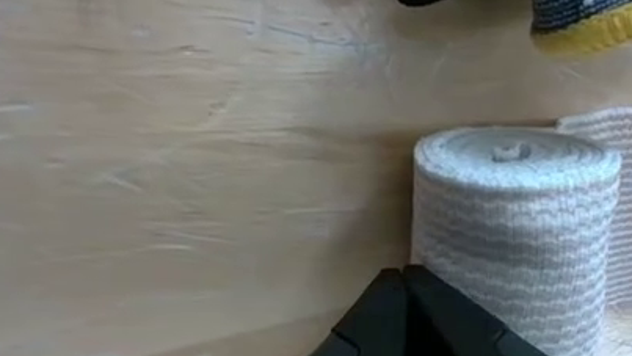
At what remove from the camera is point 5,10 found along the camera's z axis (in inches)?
3.08

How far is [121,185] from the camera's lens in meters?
0.09

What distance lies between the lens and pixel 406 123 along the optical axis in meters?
0.12

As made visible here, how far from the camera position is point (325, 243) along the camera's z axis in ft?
0.38

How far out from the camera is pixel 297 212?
4.29 inches

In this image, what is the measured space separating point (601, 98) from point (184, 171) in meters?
0.12

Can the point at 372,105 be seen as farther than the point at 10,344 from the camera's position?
Yes

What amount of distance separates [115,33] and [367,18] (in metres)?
0.05

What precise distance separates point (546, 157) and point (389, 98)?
0.04 meters

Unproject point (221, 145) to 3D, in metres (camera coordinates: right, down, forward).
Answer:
(-0.017, -0.006, 0.098)

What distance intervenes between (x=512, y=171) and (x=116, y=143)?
75 mm

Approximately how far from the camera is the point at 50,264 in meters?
0.09

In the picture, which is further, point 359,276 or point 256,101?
point 359,276

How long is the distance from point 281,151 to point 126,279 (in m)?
0.04

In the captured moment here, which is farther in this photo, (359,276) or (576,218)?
(359,276)

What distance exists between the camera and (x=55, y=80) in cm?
8.3

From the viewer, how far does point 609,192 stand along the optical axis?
0.331 ft

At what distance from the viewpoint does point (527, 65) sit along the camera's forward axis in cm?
12.9

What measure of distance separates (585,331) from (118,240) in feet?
0.33

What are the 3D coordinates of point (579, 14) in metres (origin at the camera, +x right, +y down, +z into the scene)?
(0.046, -0.028, 0.085)

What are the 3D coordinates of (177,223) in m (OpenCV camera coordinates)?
(-0.026, 0.009, 0.098)
